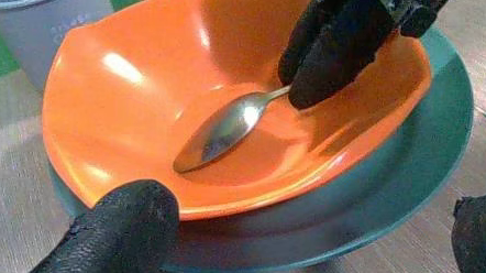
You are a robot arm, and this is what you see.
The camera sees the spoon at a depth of 250mm.
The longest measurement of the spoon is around 69mm.
